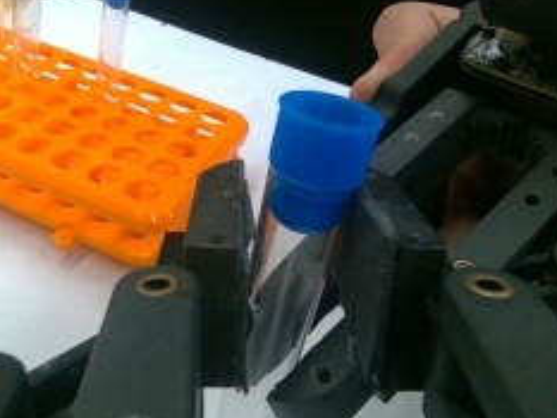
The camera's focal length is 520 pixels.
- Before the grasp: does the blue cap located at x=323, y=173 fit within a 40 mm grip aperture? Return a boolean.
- True
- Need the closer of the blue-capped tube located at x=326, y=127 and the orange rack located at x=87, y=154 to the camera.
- I'd say the blue-capped tube.
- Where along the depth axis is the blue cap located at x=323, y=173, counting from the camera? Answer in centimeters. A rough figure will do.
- Close to 8 cm.
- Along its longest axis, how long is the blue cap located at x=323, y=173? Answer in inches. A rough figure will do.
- My estimate is 1 in.
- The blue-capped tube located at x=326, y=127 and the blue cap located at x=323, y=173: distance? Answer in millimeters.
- 8 mm or so.
